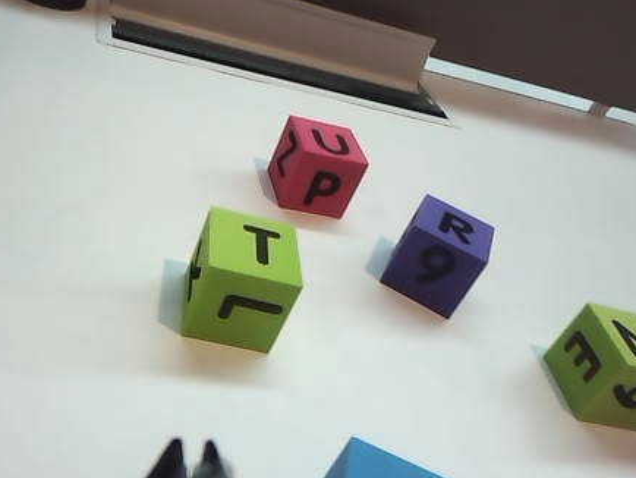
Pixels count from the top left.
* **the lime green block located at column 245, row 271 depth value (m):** 0.324
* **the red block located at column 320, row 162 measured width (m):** 0.069
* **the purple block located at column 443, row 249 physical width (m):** 0.051
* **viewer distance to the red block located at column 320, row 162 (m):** 0.460
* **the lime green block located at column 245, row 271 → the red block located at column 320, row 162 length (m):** 0.157
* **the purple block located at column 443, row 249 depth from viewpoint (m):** 0.418
